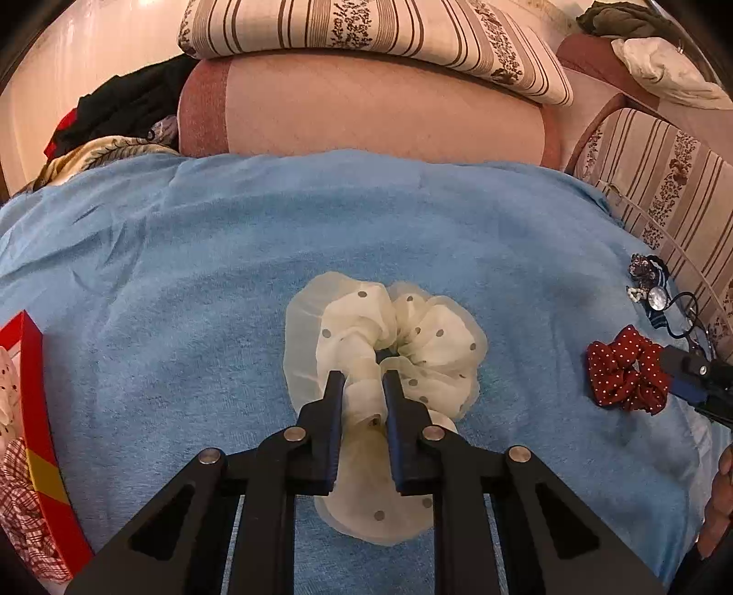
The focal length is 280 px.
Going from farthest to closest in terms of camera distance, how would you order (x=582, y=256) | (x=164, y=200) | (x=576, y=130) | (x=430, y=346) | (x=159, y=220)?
(x=576, y=130) → (x=582, y=256) → (x=164, y=200) → (x=159, y=220) → (x=430, y=346)

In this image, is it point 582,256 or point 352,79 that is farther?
point 352,79

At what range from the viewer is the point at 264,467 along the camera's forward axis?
6.1cm

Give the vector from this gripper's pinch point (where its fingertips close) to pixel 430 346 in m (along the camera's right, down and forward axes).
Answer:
(0.032, -0.016, 0.002)

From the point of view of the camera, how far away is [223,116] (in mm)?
319

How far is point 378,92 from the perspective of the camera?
13.78 inches

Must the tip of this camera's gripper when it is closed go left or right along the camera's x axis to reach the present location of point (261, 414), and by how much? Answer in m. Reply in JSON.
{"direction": "left", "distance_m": 0.050}

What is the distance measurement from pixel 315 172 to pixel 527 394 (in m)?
0.310

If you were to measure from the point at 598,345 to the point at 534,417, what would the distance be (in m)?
0.100

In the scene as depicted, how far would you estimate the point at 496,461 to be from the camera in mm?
66

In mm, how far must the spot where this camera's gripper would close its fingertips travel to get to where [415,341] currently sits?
31

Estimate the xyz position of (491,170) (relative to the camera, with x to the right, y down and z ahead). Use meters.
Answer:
(0.228, -0.246, 0.427)

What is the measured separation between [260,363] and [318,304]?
0.048 m

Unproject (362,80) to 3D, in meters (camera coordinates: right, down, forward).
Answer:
(-0.003, -0.353, 0.334)

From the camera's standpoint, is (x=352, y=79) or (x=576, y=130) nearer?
(x=352, y=79)

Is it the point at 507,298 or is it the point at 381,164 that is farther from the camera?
the point at 381,164

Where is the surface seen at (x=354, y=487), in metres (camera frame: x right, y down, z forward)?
(-0.004, 0.066, 0.088)

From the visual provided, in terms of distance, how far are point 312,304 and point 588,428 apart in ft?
0.654

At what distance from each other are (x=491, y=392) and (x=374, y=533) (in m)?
0.104

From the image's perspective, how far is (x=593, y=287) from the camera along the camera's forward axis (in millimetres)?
238

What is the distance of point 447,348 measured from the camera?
0.432 feet

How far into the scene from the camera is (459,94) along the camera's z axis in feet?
1.220

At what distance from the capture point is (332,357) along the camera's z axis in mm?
120

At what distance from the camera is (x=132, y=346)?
0.419 ft

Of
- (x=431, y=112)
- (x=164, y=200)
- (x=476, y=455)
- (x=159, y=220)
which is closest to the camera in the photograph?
(x=476, y=455)

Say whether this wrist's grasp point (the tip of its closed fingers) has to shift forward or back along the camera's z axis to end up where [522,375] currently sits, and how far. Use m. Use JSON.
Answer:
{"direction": "forward", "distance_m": 0.029}

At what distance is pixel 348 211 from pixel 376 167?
14.2 centimetres
